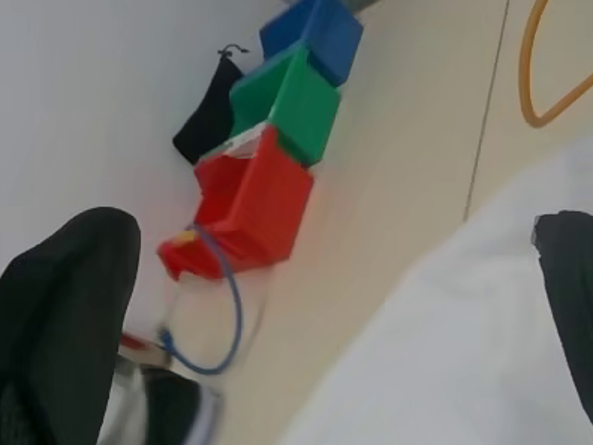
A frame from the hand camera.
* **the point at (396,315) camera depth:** 36.8 cm
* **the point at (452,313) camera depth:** 34.4 cm
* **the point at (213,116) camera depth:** 76.8 cm
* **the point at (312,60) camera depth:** 67.9 cm
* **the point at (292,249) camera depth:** 57.8 cm
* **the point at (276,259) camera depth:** 57.7 cm
